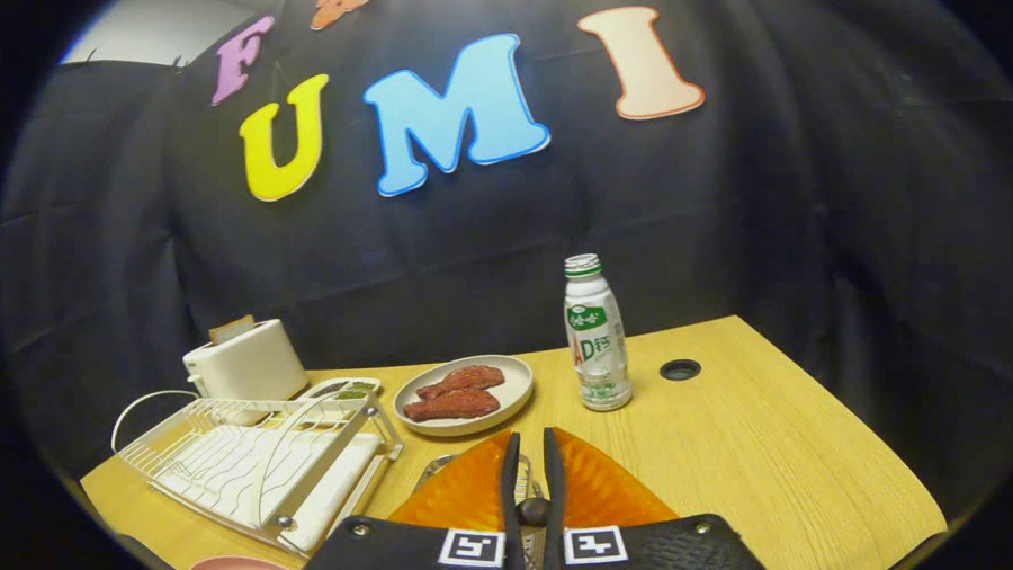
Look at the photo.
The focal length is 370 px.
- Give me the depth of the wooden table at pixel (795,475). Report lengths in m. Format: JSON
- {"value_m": 0.198}
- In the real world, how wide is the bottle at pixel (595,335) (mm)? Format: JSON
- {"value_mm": 57}
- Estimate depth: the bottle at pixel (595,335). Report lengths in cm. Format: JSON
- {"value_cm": 36.6}
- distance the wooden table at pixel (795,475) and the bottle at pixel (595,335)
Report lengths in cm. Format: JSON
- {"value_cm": 24.9}
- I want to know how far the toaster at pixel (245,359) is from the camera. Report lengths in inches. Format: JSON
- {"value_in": 18.8}
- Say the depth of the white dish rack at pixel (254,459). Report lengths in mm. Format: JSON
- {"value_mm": 334}
